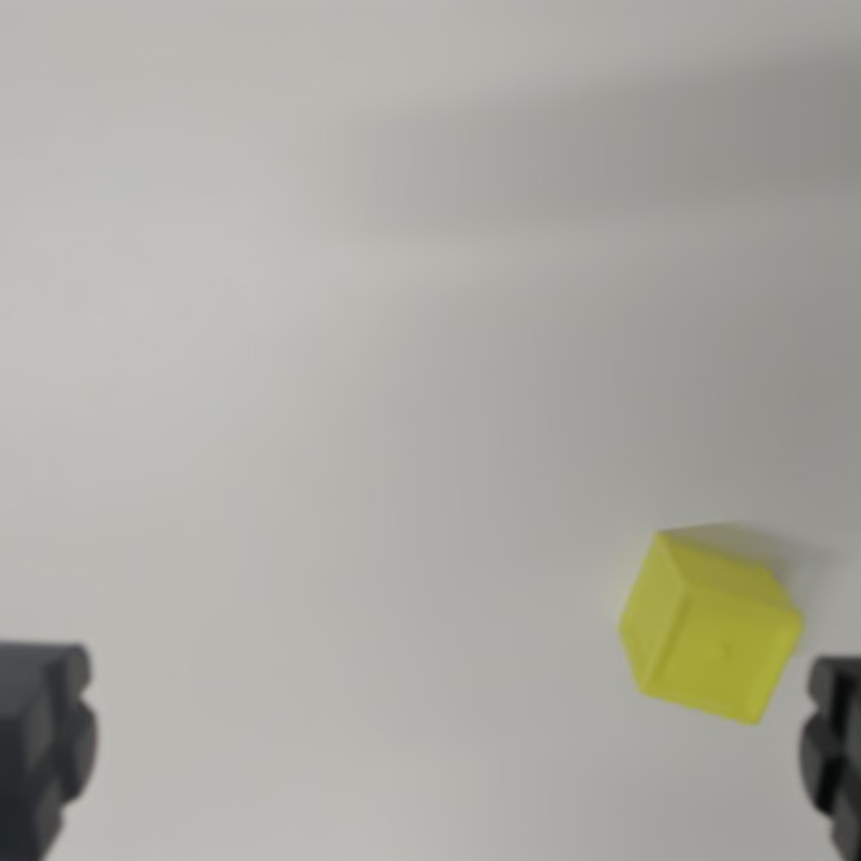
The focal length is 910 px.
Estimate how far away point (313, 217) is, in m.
0.38
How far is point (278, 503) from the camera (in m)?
0.42
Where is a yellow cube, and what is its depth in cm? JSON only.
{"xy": [713, 628], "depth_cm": 37.6}
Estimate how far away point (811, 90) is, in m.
0.37
